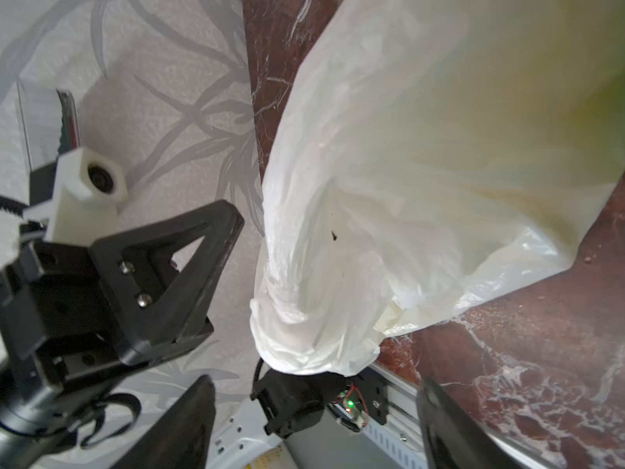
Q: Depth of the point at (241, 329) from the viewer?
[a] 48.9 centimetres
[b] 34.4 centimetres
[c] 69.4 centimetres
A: [c] 69.4 centimetres
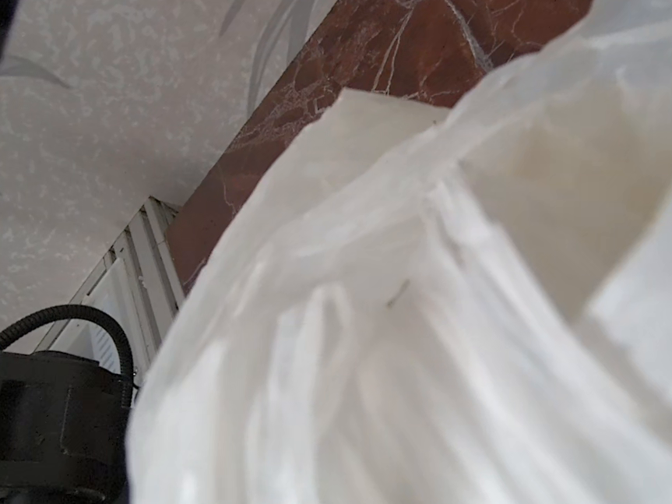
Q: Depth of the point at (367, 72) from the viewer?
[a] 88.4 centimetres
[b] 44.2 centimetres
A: [b] 44.2 centimetres
